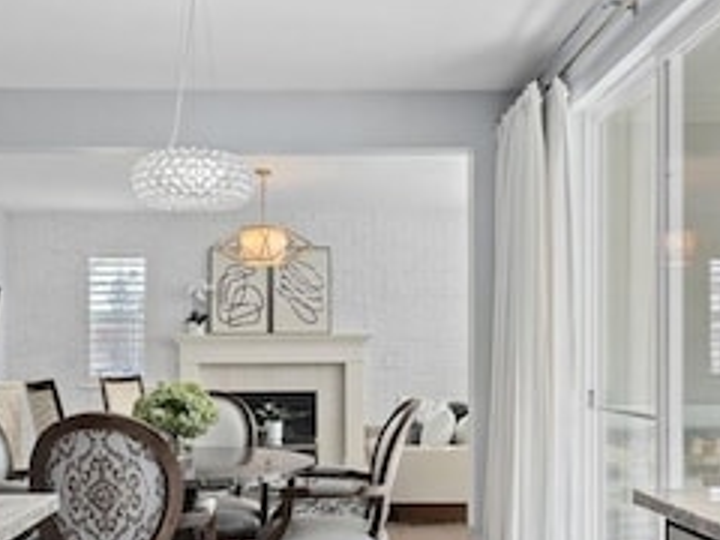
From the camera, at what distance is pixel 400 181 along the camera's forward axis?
7878 mm

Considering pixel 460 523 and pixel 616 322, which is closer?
pixel 616 322

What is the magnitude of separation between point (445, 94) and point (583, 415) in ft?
6.10

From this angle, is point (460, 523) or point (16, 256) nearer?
point (460, 523)

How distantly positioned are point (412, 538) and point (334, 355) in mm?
2496

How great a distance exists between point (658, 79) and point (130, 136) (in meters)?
2.69

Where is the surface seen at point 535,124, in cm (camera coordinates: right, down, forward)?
(79, -65, 493)

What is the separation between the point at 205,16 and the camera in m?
4.38

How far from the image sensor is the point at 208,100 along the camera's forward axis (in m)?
5.52

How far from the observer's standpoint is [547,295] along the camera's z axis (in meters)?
4.87

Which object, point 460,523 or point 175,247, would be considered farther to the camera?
point 175,247

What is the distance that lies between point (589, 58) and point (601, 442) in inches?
68.5

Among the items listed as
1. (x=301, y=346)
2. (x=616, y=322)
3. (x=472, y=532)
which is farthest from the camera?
(x=301, y=346)

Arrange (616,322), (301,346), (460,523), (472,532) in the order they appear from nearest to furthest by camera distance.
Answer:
1. (616,322)
2. (472,532)
3. (460,523)
4. (301,346)

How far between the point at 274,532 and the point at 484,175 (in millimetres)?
2580

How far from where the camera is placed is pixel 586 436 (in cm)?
497

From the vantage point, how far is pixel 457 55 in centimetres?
499

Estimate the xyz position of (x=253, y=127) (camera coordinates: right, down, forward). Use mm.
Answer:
(-561, -732, 5550)

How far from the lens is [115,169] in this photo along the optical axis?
7.34 meters

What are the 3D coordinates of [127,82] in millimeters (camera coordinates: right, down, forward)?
(-1179, -937, 5367)

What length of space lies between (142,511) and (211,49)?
2462mm

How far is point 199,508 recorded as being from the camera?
3.87m

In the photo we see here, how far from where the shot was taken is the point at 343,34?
4.63m
